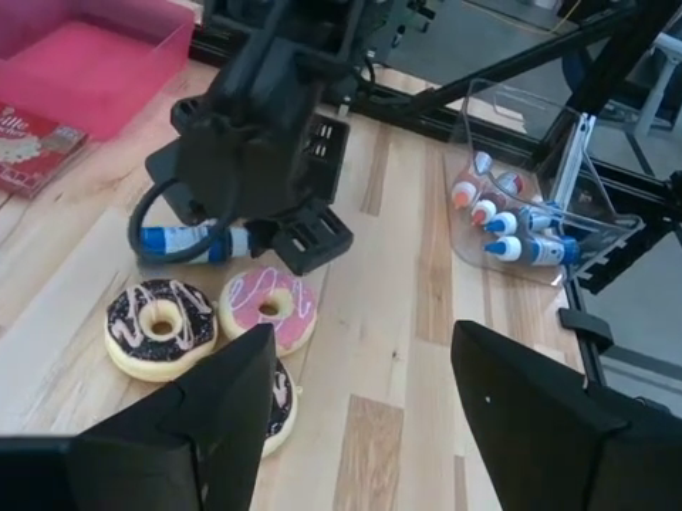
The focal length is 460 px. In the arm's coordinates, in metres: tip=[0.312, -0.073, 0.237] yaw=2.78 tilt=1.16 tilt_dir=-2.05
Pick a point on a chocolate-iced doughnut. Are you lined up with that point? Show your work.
Chocolate-iced doughnut: at (159, 325)
Going straight down, the gripper lands: below the picture
Offset right in the picture: about -0.087 m
Offset up in the picture: about 0.150 m
Picture right, in the arm's axes = (cos(yaw), sin(yaw)) = (cos(2.78), sin(2.78)) = (-0.935, 0.354)
Picture up, in the arm's axes = (-sin(yaw), cos(yaw)) = (-0.354, -0.935)
Move = offset right * picture right + offset up * picture up = -0.087 * (-0.935, 0.354) + 0.150 * (-0.354, -0.935) = (0.028, -0.171) m
Goal = tip + move = (0.312, -0.073) + (0.028, -0.171) = (0.340, -0.244) m
Length of the move = sqrt(0.028^2 + (-0.171)^2) = 0.173 m
Lined up (within 0.02 m)? 0.173 >= 0.02, so no
